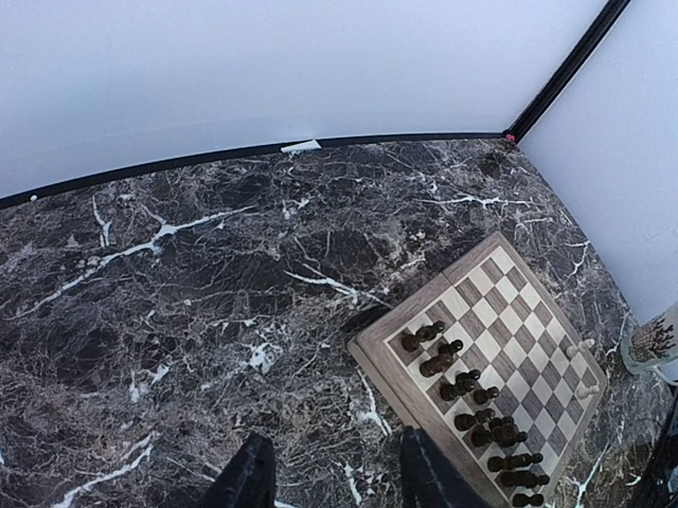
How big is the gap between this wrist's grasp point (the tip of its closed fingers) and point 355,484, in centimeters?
23.9

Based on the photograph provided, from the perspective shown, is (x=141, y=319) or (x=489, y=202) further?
(x=489, y=202)

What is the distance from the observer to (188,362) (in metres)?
0.29

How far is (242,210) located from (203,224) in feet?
0.16

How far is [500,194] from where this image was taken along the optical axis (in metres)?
0.59

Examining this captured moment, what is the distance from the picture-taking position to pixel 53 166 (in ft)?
1.07

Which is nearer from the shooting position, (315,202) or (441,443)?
(441,443)

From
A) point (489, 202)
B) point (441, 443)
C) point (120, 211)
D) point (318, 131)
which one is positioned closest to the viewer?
point (441, 443)

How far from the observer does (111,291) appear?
0.30 m

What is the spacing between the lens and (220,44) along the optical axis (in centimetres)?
32.3

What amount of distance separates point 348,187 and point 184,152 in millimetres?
216

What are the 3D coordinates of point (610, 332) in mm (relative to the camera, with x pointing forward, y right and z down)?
(507, 504, 139)

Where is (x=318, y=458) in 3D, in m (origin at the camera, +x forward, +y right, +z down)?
(0.282, -0.010, 0.176)

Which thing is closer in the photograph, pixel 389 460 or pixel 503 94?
pixel 389 460

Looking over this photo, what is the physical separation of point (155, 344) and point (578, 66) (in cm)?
92.0

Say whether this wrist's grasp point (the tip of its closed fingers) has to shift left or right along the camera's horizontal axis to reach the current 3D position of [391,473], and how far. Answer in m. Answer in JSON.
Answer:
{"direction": "right", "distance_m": 0.054}

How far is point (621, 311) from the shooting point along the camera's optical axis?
554 millimetres

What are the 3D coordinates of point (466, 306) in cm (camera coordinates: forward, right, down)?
(39.2, 15.6, 5.8)

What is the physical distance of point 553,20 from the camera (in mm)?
486

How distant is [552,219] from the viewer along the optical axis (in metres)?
0.62

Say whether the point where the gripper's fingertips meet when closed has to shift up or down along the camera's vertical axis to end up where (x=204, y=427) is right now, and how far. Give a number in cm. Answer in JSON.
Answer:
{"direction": "down", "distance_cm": 8.9}

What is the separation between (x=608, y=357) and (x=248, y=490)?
2.121ft

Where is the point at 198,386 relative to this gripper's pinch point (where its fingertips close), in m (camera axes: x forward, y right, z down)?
(0.192, -0.115, 0.059)

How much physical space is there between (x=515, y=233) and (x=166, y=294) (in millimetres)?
517

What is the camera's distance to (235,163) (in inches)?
16.95

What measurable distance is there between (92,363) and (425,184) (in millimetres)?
483

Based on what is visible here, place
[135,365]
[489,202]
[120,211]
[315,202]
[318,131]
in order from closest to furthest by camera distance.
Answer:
[135,365], [120,211], [315,202], [318,131], [489,202]
